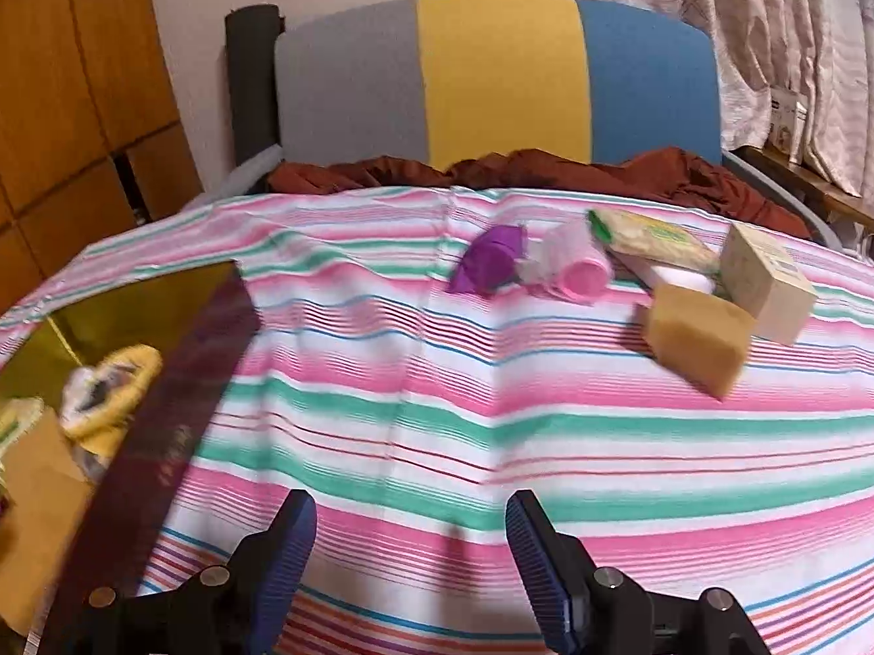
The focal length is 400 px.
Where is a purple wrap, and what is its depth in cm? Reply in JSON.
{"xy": [488, 266], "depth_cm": 24.9}
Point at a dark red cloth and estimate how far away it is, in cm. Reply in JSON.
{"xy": [551, 170], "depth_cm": 39.5}
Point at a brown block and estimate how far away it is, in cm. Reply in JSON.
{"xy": [696, 338], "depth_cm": 17.2}
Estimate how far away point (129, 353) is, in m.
0.170
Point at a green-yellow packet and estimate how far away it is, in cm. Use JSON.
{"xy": [656, 239], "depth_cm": 22.5}
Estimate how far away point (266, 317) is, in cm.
27.7
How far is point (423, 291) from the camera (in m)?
0.267
